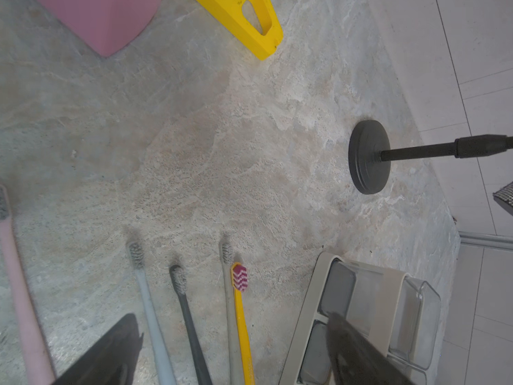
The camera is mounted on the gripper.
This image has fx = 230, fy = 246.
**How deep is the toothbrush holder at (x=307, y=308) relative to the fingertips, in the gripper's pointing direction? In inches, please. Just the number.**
5.0

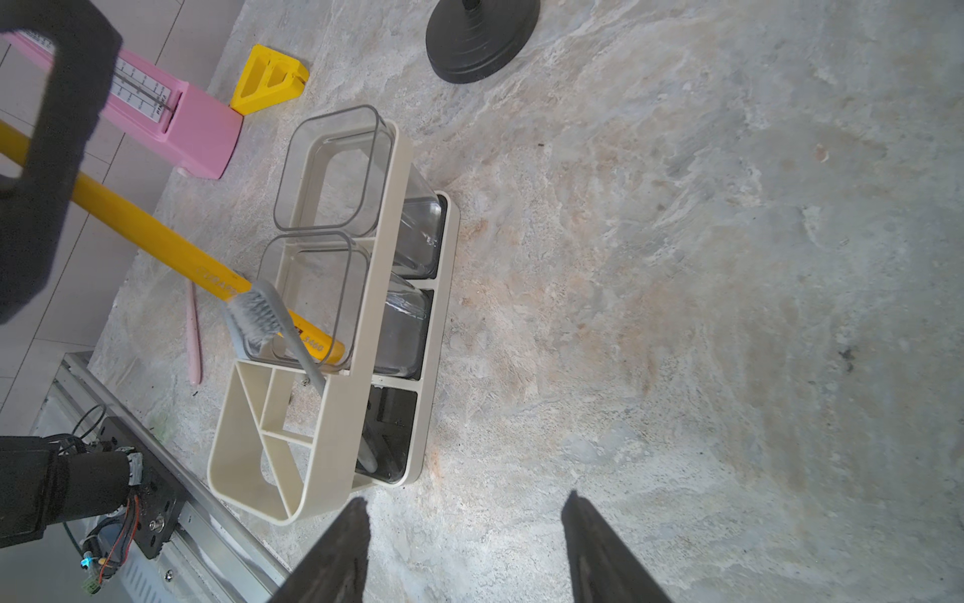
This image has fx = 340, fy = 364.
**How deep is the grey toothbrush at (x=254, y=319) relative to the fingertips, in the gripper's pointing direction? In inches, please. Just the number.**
3.0

